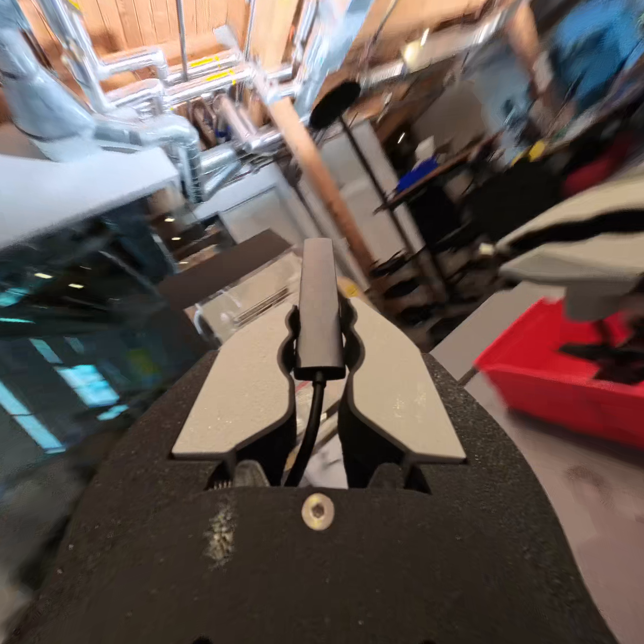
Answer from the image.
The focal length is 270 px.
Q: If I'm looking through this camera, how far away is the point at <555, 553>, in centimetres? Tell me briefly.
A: The point at <555, 553> sits 4.8 centimetres from the camera.
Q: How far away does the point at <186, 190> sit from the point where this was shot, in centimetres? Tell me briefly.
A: From the lens, the point at <186, 190> is about 314.1 centimetres away.
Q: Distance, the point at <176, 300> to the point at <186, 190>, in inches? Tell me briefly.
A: The estimated distance from the point at <186, 190> to the point at <176, 300> is 129.1 inches.
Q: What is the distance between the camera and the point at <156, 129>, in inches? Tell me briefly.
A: The point at <156, 129> sits 87.3 inches from the camera.
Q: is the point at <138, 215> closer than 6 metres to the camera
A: Yes
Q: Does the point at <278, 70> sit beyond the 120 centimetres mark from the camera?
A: Yes
